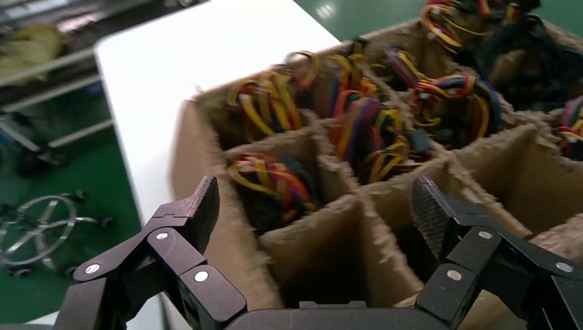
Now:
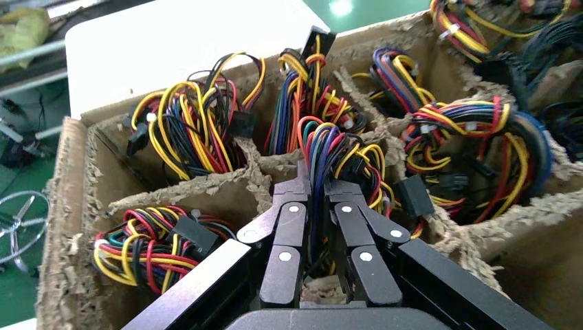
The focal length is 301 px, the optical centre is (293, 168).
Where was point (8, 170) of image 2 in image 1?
[24, 179]
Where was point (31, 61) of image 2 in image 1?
[50, 73]
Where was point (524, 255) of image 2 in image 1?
[492, 178]
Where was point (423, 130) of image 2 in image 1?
[422, 97]
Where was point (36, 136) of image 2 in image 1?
[50, 145]
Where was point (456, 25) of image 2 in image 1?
[439, 29]
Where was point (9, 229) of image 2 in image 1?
[35, 232]
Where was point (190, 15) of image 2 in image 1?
[206, 25]
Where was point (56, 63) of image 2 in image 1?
[73, 74]
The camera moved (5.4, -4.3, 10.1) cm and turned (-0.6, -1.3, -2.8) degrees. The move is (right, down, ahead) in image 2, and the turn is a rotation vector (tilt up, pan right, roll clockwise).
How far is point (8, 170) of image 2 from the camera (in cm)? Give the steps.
Match in image 1: (24, 179)
Lens distortion: small
With the camera's turn undone = (24, 179) rotated by (0.6, 1.3, 2.8) degrees = (36, 163)
Disparity in x = 36 − 8 = 28 px
Pixels from centre = 36 − 293 = -257 px
Depth = (focal length × move right − pixels from centre × move ahead) / disparity = (301 × 5.4 − (-257) × 10.1) / 28 = (1625.4 − (-2595.7)) / 28 = 4221.1 / 28 = 150.8 cm
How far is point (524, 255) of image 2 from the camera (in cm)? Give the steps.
Match in image 1: (492, 178)
Lens distortion: small
With the camera's turn undone = (492, 178) rotated by (0.6, 1.3, 2.8) degrees = (501, 185)
Disparity in y = 185 − 255 = -70 px
Pixels from centre = 185 − 168 = 17 px
Depth = (focal length × move down − pixels from centre × move ahead) / disparity = (301 × (-4.3) − 17 × 10.1) / (-70) = (-1294.3 − 171.7) / (-70) = -1466 / (-70) = 20.9 cm
